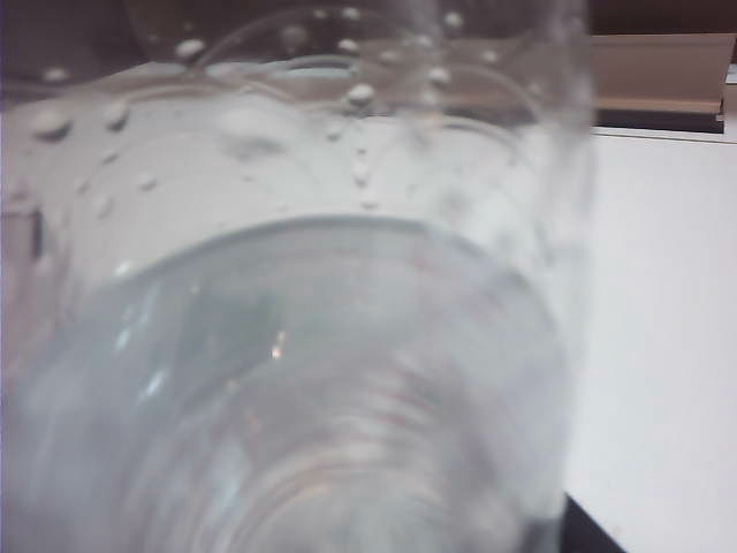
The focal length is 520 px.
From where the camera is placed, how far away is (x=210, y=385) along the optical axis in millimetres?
327

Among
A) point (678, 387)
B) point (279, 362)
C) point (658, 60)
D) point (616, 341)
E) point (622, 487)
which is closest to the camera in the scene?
point (622, 487)

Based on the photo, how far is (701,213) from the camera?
320 mm

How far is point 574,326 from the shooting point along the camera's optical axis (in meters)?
0.250

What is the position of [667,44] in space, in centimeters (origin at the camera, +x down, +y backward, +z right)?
(-20.8, -47.3, 26.3)

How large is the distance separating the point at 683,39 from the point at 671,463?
42.9 centimetres

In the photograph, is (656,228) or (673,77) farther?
(673,77)

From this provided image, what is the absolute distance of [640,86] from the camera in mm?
499

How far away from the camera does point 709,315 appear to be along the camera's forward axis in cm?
24.5

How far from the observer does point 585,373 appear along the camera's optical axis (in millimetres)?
225

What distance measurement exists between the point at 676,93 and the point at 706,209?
0.722 feet

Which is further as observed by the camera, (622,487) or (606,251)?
(606,251)

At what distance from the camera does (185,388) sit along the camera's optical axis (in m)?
0.325

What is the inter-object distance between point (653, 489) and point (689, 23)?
18.02 inches

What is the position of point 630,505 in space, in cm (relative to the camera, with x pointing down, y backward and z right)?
(7.6, -17.4, 8.5)

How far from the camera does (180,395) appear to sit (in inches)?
12.63

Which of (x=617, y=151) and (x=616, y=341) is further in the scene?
(x=617, y=151)

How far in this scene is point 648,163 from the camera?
387 millimetres

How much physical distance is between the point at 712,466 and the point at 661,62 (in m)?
0.423

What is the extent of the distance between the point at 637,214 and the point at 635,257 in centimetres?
5.1

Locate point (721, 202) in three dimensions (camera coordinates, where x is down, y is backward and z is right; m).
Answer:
(-0.046, -0.329, 0.217)

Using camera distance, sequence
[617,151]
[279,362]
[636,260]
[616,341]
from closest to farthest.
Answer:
[616,341] → [636,260] → [279,362] → [617,151]

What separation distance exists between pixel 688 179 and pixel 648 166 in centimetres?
3.0
